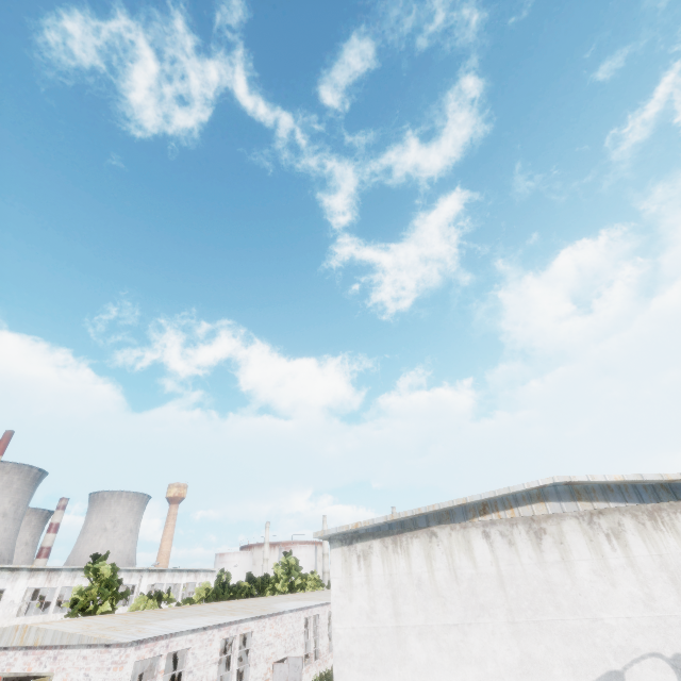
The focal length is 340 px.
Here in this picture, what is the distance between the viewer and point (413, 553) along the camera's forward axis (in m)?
11.9

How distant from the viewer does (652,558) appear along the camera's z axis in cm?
995

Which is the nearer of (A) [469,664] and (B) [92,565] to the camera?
(A) [469,664]

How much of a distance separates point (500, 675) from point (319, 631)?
92.4 feet

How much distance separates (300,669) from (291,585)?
122ft

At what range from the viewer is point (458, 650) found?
10195 millimetres

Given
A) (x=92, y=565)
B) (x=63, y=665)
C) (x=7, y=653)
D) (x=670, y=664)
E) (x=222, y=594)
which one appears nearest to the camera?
(x=670, y=664)

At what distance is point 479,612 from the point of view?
10.5 m

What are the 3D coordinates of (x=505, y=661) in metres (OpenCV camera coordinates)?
(4.75, 9.20, 9.77)

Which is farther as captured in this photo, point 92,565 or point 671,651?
point 92,565

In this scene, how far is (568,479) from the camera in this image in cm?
1110

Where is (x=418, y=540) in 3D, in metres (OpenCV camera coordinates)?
(2.76, 7.04, 12.02)

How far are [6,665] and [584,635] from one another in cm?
2369

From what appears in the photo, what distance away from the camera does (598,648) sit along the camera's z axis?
9336 millimetres

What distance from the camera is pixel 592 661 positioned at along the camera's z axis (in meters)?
9.25

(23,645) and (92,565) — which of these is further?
(92,565)

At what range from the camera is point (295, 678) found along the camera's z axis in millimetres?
24516

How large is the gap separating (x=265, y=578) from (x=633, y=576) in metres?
55.7

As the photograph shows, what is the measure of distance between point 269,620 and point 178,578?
150 ft

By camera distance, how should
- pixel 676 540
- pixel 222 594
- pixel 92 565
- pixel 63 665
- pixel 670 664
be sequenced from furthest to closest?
pixel 222 594
pixel 92 565
pixel 63 665
pixel 676 540
pixel 670 664

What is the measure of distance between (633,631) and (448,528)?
5.16m

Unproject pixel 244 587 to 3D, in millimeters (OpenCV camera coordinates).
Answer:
(-14185, 36442, 50156)

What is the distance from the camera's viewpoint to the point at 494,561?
11.0 metres
